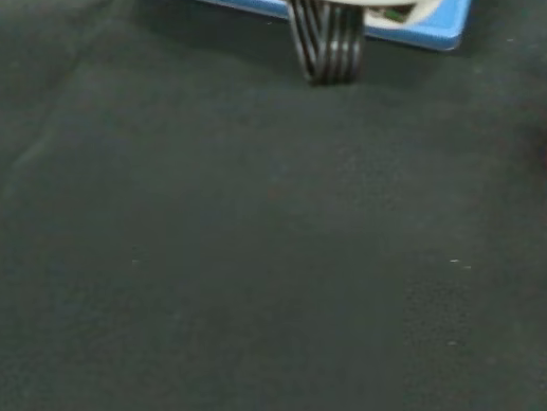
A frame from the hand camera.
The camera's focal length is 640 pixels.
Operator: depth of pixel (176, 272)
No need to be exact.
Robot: I'd estimate 10 in.
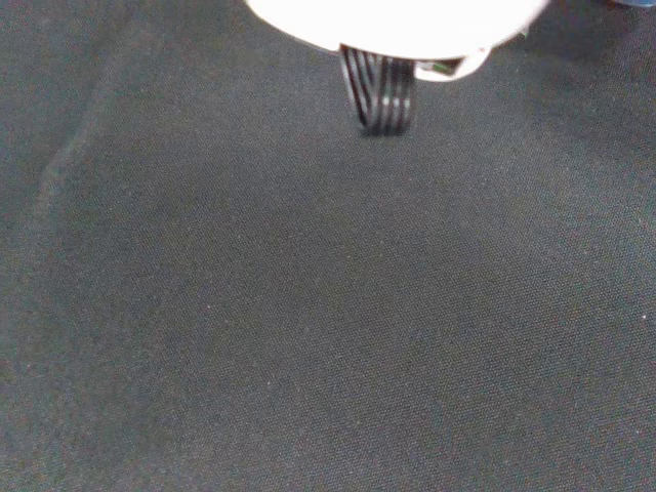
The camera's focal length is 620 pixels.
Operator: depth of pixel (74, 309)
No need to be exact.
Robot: I'd estimate 8 in.
